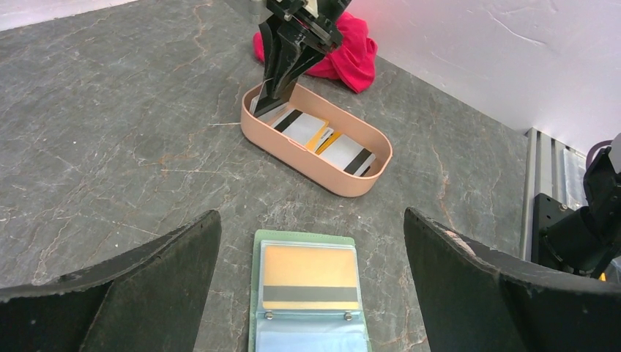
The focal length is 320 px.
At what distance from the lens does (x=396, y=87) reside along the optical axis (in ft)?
1.91

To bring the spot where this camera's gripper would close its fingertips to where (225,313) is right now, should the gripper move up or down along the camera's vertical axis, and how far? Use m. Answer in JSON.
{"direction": "down", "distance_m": 0.095}

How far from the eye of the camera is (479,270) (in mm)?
81

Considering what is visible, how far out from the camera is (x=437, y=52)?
2.052 ft

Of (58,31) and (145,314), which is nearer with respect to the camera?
(145,314)

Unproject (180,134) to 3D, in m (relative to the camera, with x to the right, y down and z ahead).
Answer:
(-0.160, -0.050, 0.373)

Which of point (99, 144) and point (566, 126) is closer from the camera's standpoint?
point (99, 144)

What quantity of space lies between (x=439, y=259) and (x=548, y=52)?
2.021 feet

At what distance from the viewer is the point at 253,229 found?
0.32 meters

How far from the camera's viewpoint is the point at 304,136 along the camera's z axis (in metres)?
0.40

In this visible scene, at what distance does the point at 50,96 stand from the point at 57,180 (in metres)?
0.13

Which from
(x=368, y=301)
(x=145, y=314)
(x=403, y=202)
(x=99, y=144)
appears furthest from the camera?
(x=403, y=202)

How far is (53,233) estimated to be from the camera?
26.6 cm

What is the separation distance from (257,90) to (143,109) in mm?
139

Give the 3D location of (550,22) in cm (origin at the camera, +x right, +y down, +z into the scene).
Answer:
(38.7, -25.5, 51.7)

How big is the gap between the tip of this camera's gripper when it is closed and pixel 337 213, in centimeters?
21.4

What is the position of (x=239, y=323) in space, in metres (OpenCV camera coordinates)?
(-0.063, 0.121, 0.261)

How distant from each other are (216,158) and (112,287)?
1.009ft

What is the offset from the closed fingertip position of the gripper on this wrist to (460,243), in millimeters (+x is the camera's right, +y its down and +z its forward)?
(47, 2, -50)

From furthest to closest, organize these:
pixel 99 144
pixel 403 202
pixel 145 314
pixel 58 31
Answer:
pixel 58 31 → pixel 403 202 → pixel 99 144 → pixel 145 314

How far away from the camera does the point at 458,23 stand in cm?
58.0

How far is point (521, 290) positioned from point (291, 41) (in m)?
0.27

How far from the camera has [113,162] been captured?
32.5 cm

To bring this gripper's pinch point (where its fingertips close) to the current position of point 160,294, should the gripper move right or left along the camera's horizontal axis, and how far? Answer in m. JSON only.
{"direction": "left", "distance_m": 0.042}

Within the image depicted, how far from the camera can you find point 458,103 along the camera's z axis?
2.002 ft

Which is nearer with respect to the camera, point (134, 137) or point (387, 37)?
point (134, 137)

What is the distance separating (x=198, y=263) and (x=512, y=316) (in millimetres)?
100
